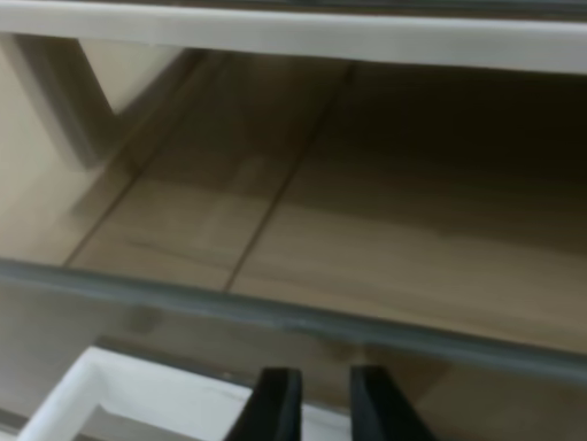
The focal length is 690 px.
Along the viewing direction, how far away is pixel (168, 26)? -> 7.2 inches
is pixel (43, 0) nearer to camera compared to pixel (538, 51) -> No
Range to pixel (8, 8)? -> 7.8 inches
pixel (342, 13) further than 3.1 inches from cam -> Yes
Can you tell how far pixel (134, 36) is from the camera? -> 7.5 inches
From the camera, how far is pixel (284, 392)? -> 4.1 inches
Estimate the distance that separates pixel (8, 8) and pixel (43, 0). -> 0.5 inches
